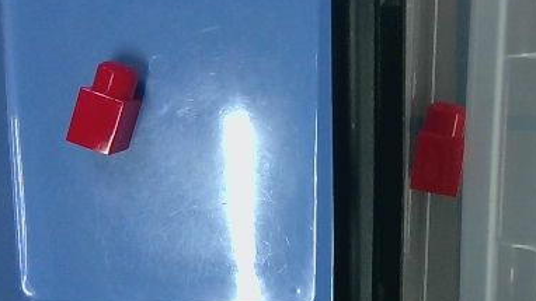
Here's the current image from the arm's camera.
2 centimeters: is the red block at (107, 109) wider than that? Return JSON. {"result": true}
